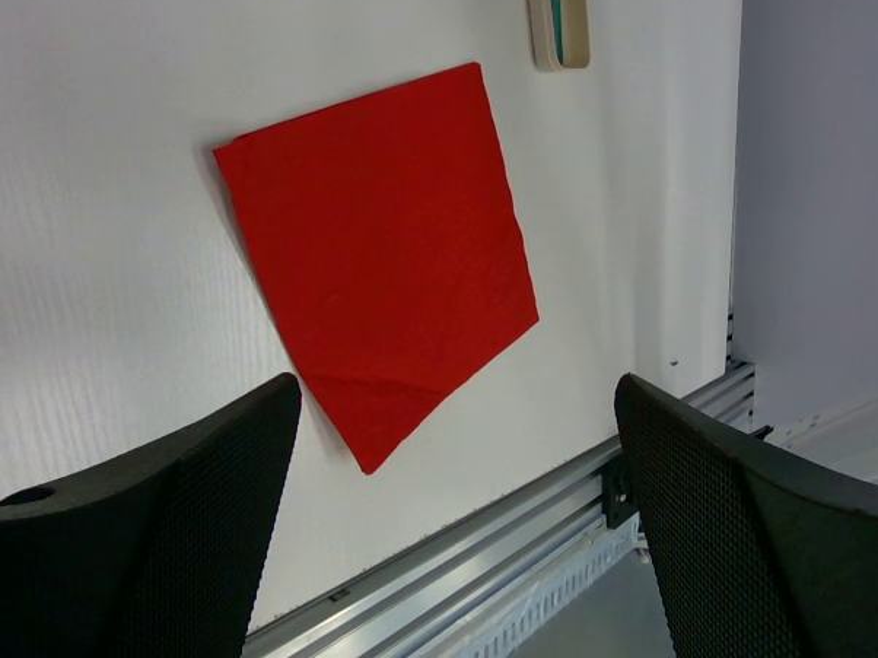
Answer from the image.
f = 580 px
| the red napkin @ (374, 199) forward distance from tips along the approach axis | 18.7 cm |
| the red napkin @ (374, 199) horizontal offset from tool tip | 5.1 cm left |
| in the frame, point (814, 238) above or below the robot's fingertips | above |
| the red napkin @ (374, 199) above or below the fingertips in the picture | above |
